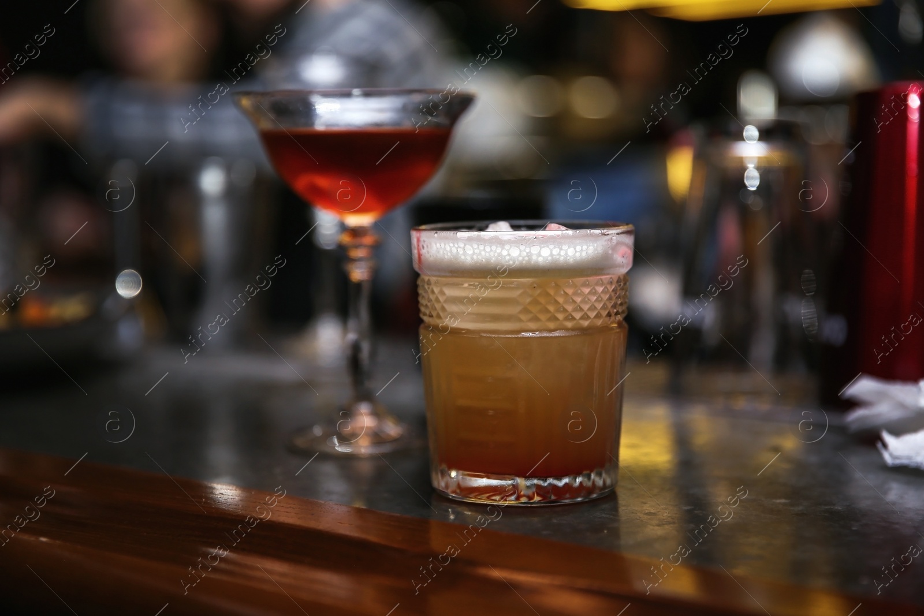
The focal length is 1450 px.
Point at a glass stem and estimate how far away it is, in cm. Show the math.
Position in the image: (360, 305)
Endpoints: (358, 227), (360, 399)
Size in pixels = sqrt((360 - 358)**2 + (399 - 227)**2) = 172 px
True size ~ 7.7 cm
Depth = focal length * true size / size in pixels = 1450 * 7.7 / 172 = 64.9 cm
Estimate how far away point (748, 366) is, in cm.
73.5
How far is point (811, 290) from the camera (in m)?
0.737
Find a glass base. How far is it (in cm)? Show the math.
Position in the image: (523, 486)
Endpoints: (434, 486), (614, 488)
Size in pixels = sqrt((614 - 434)**2 + (488 - 486)**2) = 180 px
True size ~ 6.5 cm
Depth = focal length * true size / size in pixels = 1450 * 6.5 / 180 = 52.4 cm
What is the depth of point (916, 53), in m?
0.634
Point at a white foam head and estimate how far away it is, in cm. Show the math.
Position in the image: (524, 249)
Endpoints: (413, 249), (631, 249)
Size in pixels = 631 - 413 = 218 px
True size ~ 7.9 cm
Depth = focal length * true size / size in pixels = 1450 * 7.9 / 218 = 52.5 cm
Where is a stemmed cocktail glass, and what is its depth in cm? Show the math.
Position in the image: (357, 189)
Endpoints: (354, 89), (357, 452)
Size in pixels = sqrt((357 - 354)**2 + (452 - 89)**2) = 363 px
True size ~ 15.9 cm
Depth = focal length * true size / size in pixels = 1450 * 15.9 / 363 = 63.5 cm
